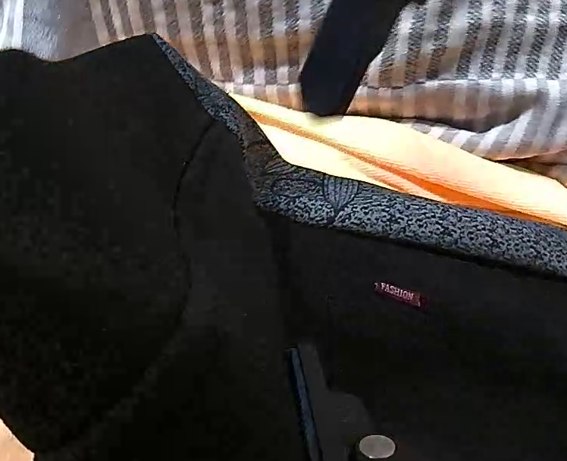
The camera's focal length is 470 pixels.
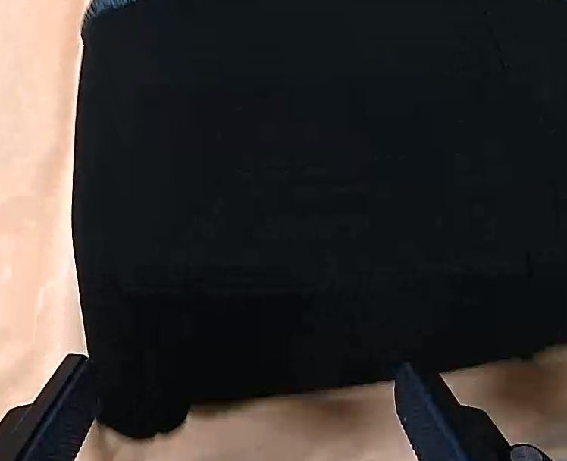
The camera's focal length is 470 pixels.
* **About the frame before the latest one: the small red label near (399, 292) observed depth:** 177 mm
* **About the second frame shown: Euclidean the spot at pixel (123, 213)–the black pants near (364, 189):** 87 mm
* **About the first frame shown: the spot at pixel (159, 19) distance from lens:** 229 mm
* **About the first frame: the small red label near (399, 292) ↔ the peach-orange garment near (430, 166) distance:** 103 mm
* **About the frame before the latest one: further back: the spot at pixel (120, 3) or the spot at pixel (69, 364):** The spot at pixel (120, 3)
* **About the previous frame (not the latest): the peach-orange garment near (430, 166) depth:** 253 mm
